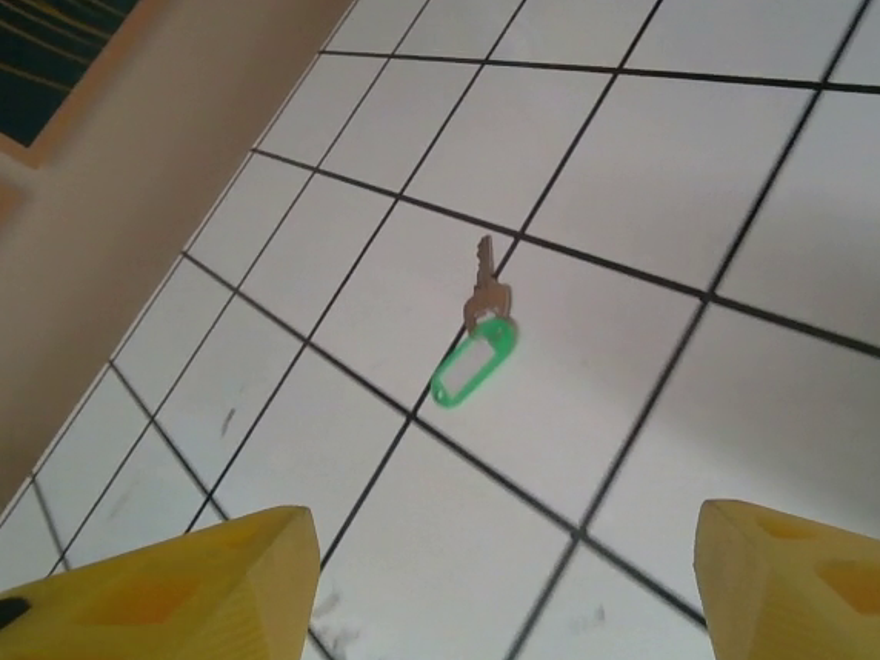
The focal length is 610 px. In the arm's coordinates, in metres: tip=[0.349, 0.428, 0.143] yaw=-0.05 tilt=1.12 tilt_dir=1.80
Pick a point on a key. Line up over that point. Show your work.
Key: pixel (490, 297)
Going straight down, the gripper lands at: (719, 617)
Gap right in the picture ≈ -0.075 m
Gap up in the picture ≈ 0.141 m
Picture right, in the arm's axes = (cos(yaw), sin(yaw)) = (cos(-0.05), sin(-0.05)) = (0.999, -0.050)
Picture up, in the arm's axes = (-sin(yaw), cos(yaw)) = (0.050, 0.999)
Move = gap right · picture right + gap up · picture up = -0.075 · (0.999, -0.050) + 0.141 · (0.050, 0.999) = (-0.068, 0.145) m
Goal = tip + move = (0.349, 0.428) + (-0.068, 0.145) = (0.281, 0.573) m
Distance to move = √((-0.068)² + 0.145²) = 0.160 m
Lined up before the move (within 0.02 m)? 0.160 ≥ 0.02, so no
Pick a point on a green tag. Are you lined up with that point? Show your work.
Green tag: pixel (480, 354)
Going straight down, the gripper lands at: (719, 617)
Gap right in the picture ≈ -0.081 m
Gap up in the picture ≈ 0.112 m
Picture right, in the arm's axes = (cos(yaw), sin(yaw)) = (cos(-0.05), sin(-0.05)) = (0.999, -0.050)
Picture up, in the arm's axes = (-sin(yaw), cos(yaw)) = (0.050, 0.999)
Move = gap right · picture right + gap up · picture up = -0.081 · (0.999, -0.050) + 0.112 · (0.050, 0.999) = (-0.075, 0.116) m
Goal = tip + move = (0.349, 0.428) + (-0.075, 0.116) = (0.274, 0.544) m
Distance to move = √((-0.075)² + 0.116²) = 0.138 m
Lined up (within 0.02 m)? 0.138 ≥ 0.02, so no
